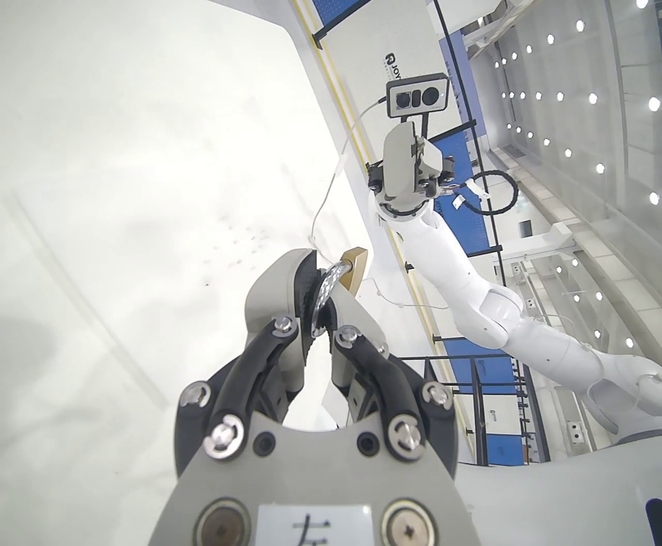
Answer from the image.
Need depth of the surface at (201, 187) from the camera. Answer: Around 27.2 cm
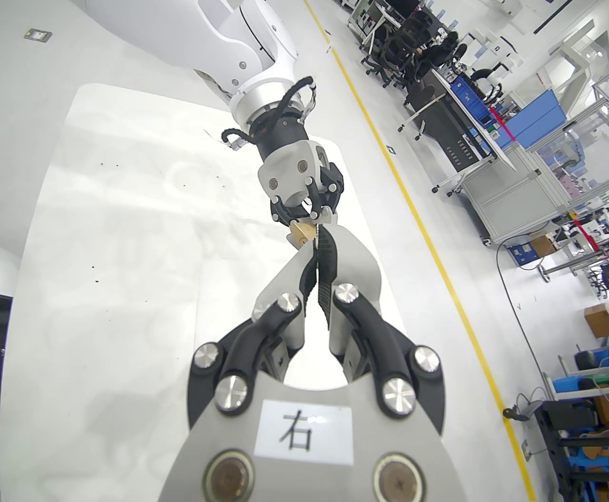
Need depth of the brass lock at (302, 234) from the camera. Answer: Around 22.4 cm
